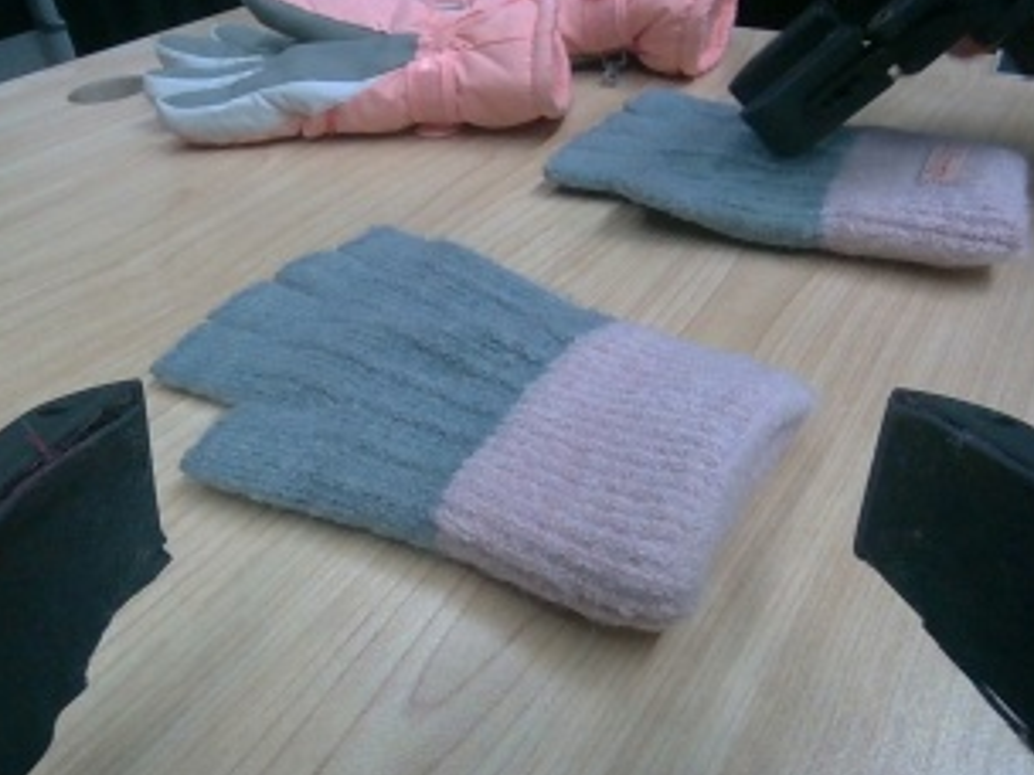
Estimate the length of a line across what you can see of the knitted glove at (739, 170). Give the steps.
True size ~ 14.9 cm
Endpoints: (571, 142), (1024, 219)
Size in the image = sqrt((1024 - 571)**2 + (219 - 142)**2) = 459 px
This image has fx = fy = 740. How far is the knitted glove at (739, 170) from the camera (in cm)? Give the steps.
Distance = focal length * true size / size in the image = 740 * 14.9 / 459 = 24.0 cm
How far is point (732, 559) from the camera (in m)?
0.15
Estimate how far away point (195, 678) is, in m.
0.14
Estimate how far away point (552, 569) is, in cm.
14.1
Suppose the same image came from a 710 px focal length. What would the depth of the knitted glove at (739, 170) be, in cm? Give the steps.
Distance = focal length * true size / size in the image = 710 * 14.9 / 459 = 23.0 cm
